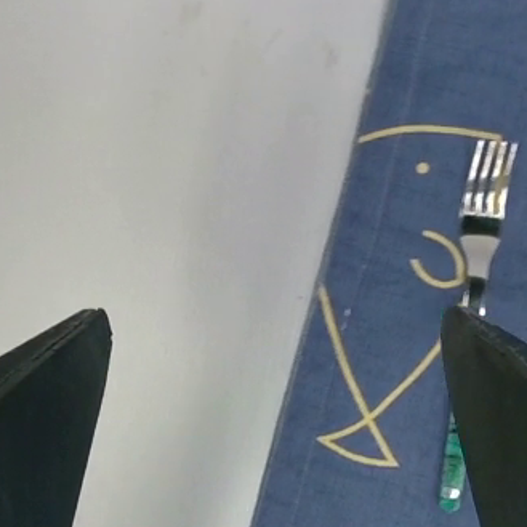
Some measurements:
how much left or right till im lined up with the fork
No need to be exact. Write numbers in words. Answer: right by twelve centimetres
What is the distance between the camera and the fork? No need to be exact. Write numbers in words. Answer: thirty-six centimetres
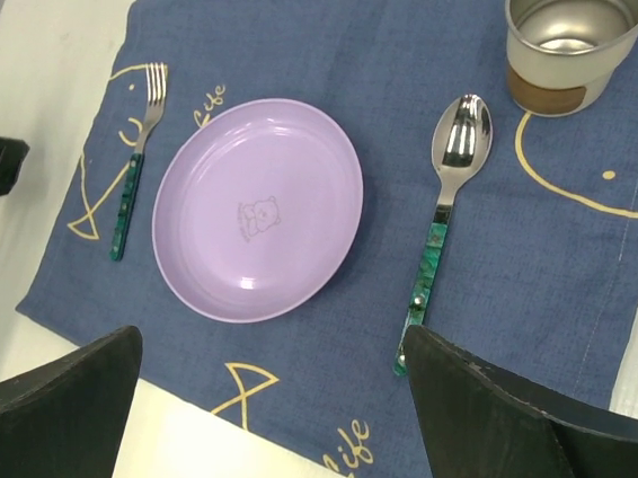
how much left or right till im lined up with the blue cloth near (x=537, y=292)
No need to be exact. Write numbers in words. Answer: right by eighteen centimetres
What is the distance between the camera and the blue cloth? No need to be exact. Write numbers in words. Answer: thirty centimetres
